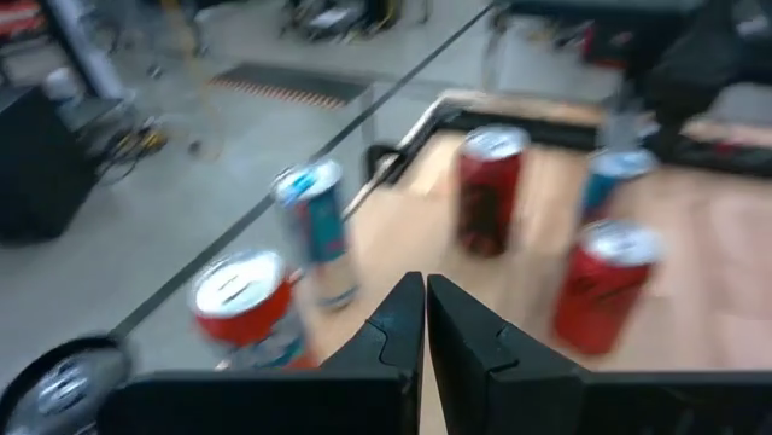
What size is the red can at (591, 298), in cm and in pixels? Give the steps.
Real span ~ 12.6 cm
Endpoints: (568, 342), (633, 223)
Span in the image = sqrt((633 - 568)**2 + (342 - 223)**2) = 136 px
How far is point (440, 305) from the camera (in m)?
0.085
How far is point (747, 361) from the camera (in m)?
0.354
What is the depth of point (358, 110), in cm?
269.0
